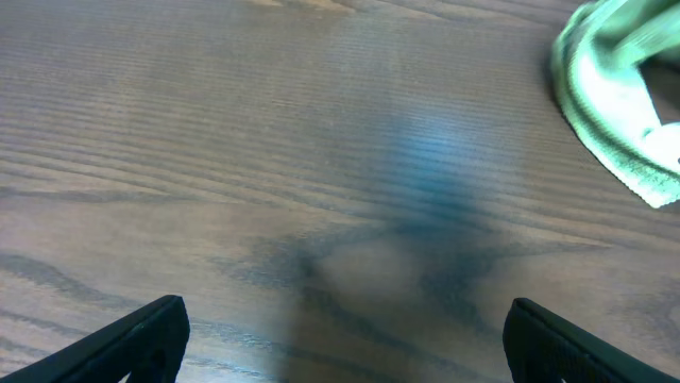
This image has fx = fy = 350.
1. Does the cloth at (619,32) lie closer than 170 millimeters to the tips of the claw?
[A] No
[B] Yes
A
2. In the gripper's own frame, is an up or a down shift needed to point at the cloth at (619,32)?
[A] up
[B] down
A
